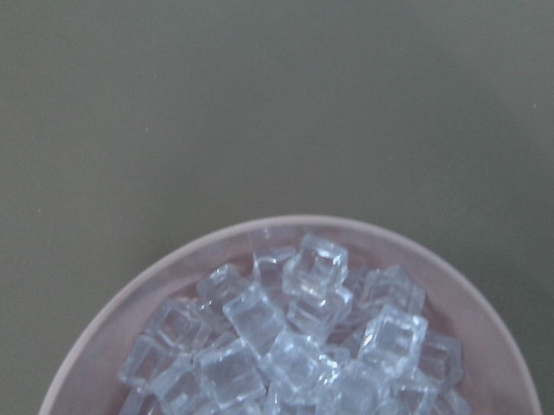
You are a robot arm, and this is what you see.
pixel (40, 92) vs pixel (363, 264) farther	Pixel (40, 92).
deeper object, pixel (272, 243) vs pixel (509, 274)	Pixel (509, 274).
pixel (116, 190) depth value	24.1 centimeters.
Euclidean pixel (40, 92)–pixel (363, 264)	21.3 centimeters.
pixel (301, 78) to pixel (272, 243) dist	12.7 centimeters.
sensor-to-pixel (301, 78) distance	26.9 centimeters.
